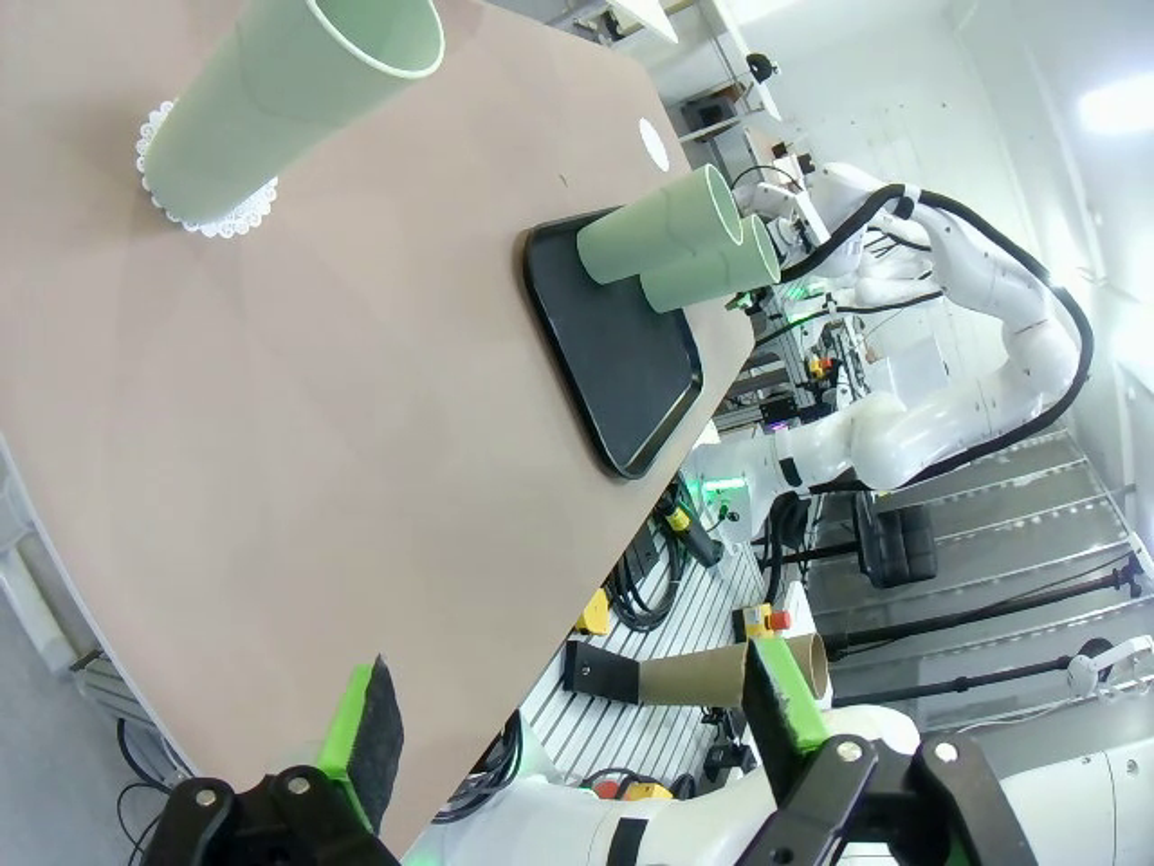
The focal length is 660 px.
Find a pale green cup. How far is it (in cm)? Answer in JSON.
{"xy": [687, 217], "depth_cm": 58.0}
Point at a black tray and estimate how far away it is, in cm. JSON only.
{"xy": [626, 356], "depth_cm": 70.4}
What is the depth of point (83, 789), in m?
0.763
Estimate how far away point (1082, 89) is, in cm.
241.7
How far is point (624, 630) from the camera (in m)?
0.851
